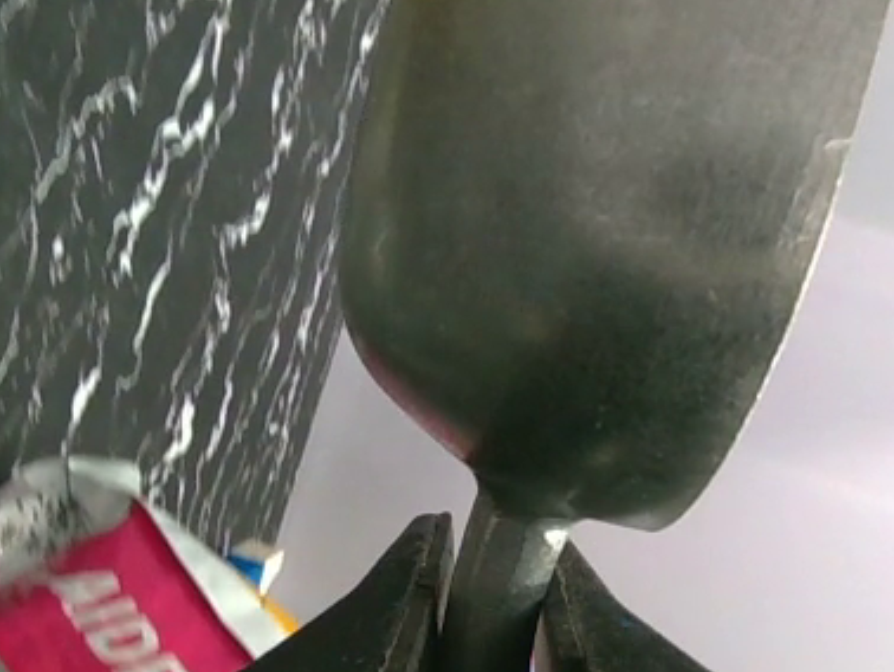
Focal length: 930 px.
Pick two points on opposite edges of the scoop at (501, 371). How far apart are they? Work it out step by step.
True size ≈ 4.4 cm
Edge pixels: (348, 328), (733, 438)
Size in the image = √((733 − 348)² + (438 − 328)²) = 400 px
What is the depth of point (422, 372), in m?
0.10
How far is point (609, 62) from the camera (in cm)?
8.7
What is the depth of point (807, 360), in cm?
85.2
